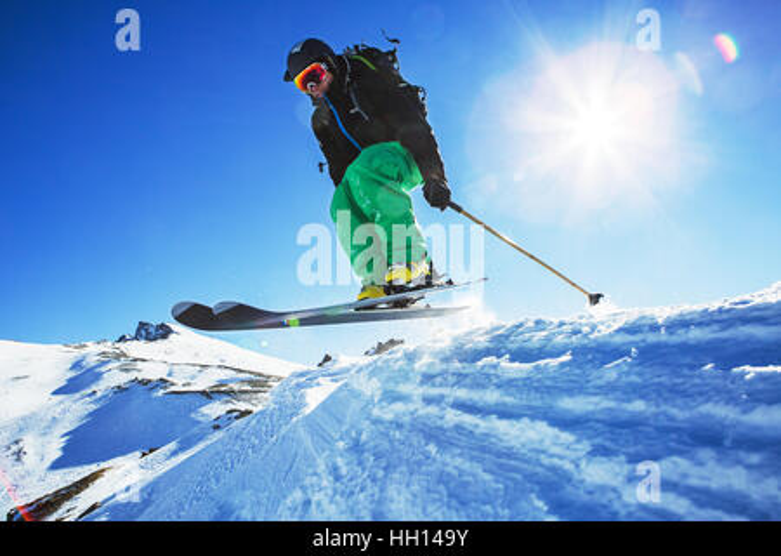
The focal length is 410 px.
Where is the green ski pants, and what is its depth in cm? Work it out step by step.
Position in the image: (379, 211)
Edge pixels: (375, 282), (380, 143)
Size in the image = sqrt((380 - 375)**2 + (282 - 143)**2) = 139 px
True size ~ 76.2 cm
Distance = focal length * true size / size in the image = 410 * 76.2 / 139 = 224.8 cm
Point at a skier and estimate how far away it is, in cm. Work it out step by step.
Position in the image: (372, 160)
Edge pixels: (323, 42), (410, 285)
Size in the image = sqrt((410 - 323)**2 + (285 - 42)**2) = 258 px
True size ~ 148.5 cm
Distance = focal length * true size / size in the image = 410 * 148.5 / 258 = 236.0 cm
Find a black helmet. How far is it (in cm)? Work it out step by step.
Position in the image: (306, 56)
Edge pixels: (285, 72), (325, 44)
Size in the image = sqrt((325 - 285)**2 + (72 - 44)**2) = 49 px
True size ~ 27.7 cm
Distance = focal length * true size / size in the image = 410 * 27.7 / 49 = 231.8 cm
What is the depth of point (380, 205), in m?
2.179
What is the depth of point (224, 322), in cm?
183.3
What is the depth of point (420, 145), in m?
2.298
